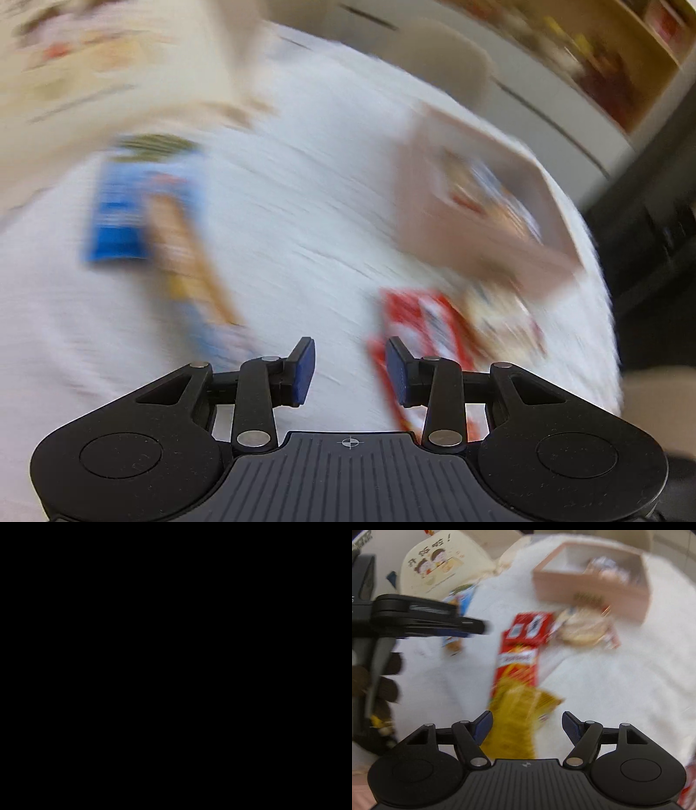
What's farther from the viewpoint: the red packets @ (522, 650) or the blue packet @ (459, 596)?
The blue packet.
Tell me how far it is between the red packets @ (522, 650) and the round biscuit pack @ (585, 628).
9.5 cm.
Please tell me the depth of the cream printed bag @ (437, 570) as seen from the camera.
39.7 cm.
Nearer to camera: the surface at (618, 637), or the surface at (419, 700)?
The surface at (618, 637).
What depth would a depth sensor at the camera report for the round biscuit pack @ (585, 628)?
21.1 cm.
Camera distance of the surface at (623, 644)?
20.1 cm.
Measure how far the blue packet @ (459, 596) and the surface at (419, 700) are from each other.
27.3 cm.
If you measured from the camera, would the surface at (426, 660) or the pink open box @ (589, 583) be closer?
The pink open box @ (589, 583).
